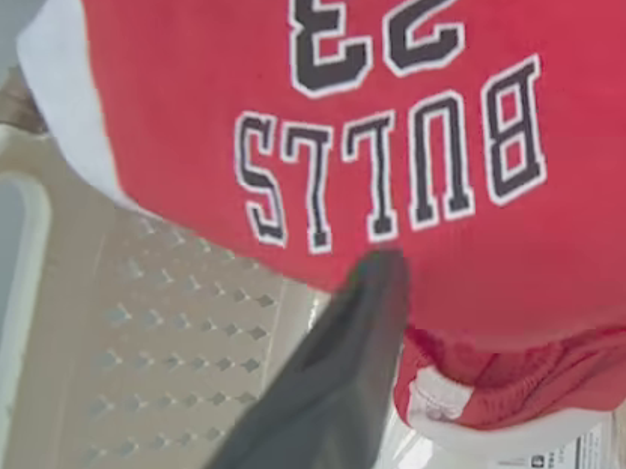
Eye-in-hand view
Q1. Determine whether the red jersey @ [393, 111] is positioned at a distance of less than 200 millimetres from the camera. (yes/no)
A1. yes

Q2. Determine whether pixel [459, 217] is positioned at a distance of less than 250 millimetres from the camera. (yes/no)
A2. yes

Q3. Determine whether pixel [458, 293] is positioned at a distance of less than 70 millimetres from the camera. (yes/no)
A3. no

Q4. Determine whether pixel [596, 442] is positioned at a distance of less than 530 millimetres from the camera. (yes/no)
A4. yes

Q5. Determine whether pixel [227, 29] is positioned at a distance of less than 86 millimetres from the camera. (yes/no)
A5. no

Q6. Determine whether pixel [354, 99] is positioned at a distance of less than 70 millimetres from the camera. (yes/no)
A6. no

